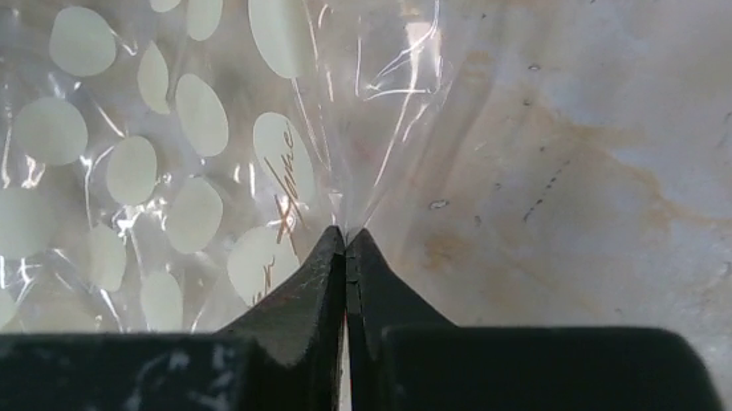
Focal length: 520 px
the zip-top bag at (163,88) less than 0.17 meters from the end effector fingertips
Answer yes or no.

Yes

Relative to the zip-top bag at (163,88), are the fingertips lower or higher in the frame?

Lower

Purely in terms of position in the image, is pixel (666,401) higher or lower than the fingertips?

Lower

